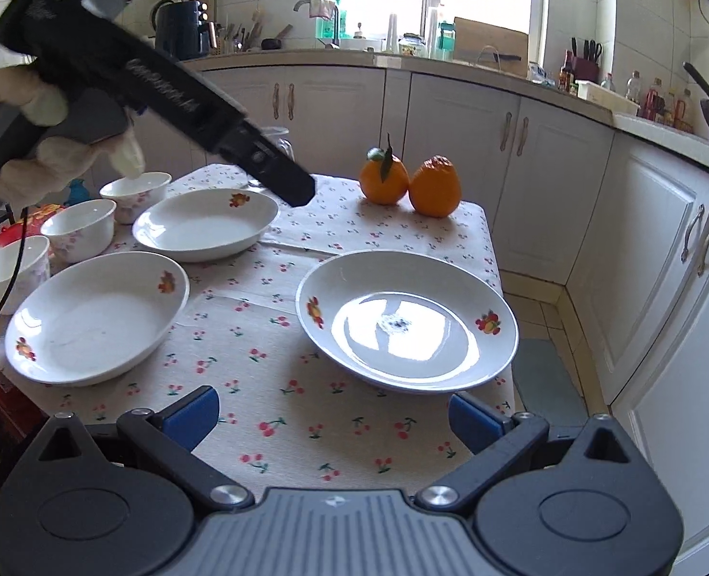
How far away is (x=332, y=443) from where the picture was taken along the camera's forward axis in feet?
0.675

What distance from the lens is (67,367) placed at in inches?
8.33

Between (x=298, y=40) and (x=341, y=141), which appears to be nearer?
(x=341, y=141)

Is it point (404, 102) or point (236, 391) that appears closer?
point (236, 391)

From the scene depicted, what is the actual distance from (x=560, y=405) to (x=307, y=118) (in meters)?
1.298

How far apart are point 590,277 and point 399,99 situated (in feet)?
2.997

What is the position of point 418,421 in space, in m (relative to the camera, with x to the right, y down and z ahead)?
(0.044, 0.089, 0.226)

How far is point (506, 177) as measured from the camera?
1.156 metres

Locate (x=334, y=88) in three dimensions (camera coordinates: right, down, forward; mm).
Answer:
(-64, -713, 1133)

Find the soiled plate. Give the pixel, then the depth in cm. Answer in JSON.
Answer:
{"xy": [407, 321], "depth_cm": 30.8}

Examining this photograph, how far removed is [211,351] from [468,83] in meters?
1.165

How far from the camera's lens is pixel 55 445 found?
58mm

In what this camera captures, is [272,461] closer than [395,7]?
Yes

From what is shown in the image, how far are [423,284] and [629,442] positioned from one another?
28.1 cm

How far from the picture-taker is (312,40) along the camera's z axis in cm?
143.3

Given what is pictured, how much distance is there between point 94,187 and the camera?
5.205 feet

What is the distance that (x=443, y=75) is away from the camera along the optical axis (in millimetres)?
995

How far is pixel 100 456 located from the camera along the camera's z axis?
0.183 feet
